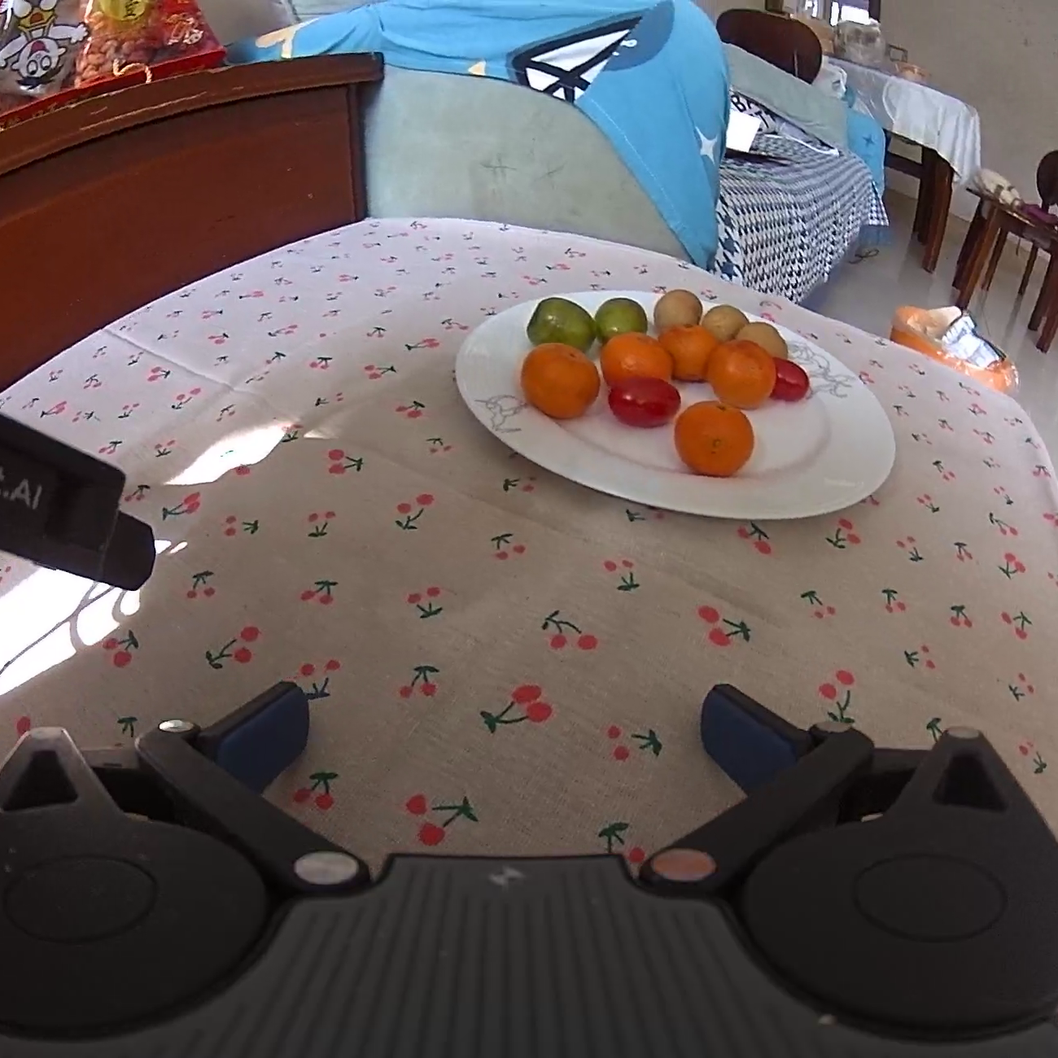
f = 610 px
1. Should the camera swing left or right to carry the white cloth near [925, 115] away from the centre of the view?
Left.
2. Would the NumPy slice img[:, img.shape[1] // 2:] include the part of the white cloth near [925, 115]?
Yes.
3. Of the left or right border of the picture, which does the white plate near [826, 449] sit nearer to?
Right.
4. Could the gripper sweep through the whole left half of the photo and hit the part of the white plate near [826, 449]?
No.
